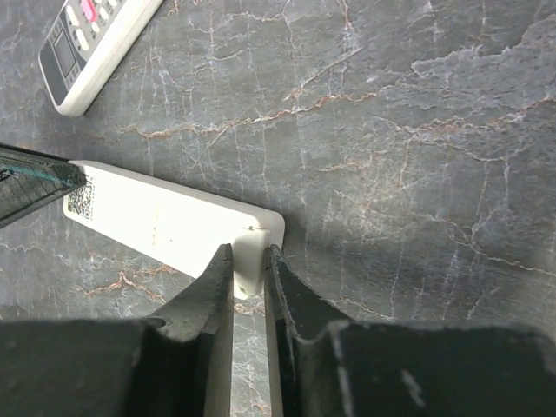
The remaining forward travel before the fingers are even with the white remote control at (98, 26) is 127 mm.
